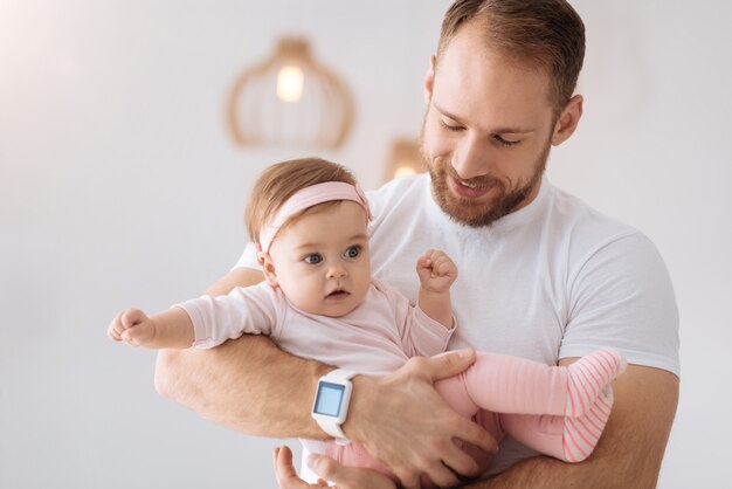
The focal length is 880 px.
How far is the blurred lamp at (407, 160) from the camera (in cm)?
356.0
